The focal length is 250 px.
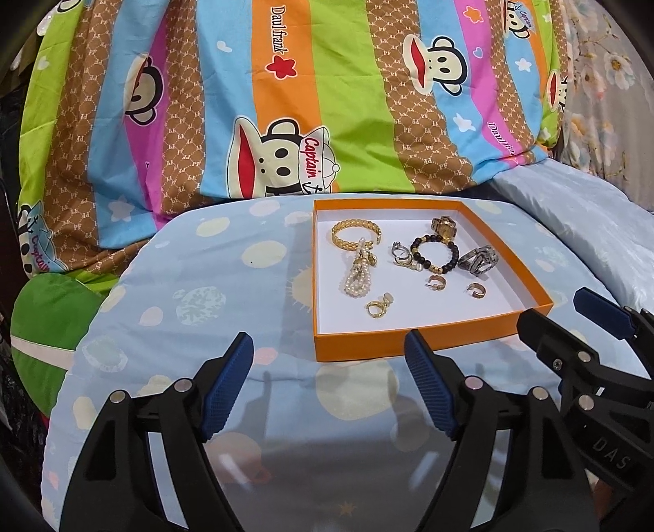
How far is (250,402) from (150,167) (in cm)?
53.3

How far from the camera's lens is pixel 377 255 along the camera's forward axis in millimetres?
261

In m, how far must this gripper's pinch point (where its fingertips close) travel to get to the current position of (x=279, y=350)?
0.061

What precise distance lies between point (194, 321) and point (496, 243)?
0.319 meters

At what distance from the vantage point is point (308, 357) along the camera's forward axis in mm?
169

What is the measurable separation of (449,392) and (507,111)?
826 millimetres

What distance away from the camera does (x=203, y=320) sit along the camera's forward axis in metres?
0.196

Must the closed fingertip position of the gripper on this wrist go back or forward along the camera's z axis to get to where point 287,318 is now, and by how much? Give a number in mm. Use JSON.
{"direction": "forward", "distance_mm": 68}

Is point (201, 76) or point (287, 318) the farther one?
point (201, 76)

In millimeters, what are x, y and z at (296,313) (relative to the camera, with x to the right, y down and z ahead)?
(-24, 39, 202)

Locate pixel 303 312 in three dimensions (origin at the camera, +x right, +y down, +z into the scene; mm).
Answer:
(-19, 38, 202)

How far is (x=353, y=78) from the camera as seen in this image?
0.427 meters

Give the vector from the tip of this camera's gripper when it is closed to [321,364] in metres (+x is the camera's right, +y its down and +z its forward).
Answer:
(-0.003, 0.033, 0.033)

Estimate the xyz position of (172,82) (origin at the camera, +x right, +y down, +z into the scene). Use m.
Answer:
(-0.361, -0.429, 0.385)

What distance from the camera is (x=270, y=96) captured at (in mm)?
399

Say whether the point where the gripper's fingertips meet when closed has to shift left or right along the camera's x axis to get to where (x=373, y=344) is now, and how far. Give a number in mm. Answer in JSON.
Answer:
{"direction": "right", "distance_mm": 31}

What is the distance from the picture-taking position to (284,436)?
124 millimetres

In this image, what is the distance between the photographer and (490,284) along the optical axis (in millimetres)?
217

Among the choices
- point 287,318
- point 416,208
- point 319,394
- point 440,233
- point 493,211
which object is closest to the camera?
point 319,394

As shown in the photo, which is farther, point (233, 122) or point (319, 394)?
point (233, 122)

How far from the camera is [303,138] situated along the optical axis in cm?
44.3

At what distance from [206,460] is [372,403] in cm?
11.9

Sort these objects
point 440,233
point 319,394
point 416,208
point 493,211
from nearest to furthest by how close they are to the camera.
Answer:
1. point 319,394
2. point 440,233
3. point 416,208
4. point 493,211

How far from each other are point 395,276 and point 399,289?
0.017m

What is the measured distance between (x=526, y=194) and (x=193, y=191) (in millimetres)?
631

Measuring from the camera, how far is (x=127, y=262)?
40.0cm
